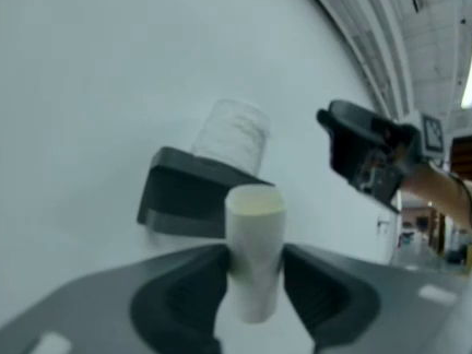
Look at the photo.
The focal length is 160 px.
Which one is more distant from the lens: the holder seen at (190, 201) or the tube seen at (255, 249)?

holder

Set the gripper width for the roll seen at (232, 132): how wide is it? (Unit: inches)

4

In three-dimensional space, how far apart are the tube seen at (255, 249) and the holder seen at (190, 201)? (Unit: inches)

8

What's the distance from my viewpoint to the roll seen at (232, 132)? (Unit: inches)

8

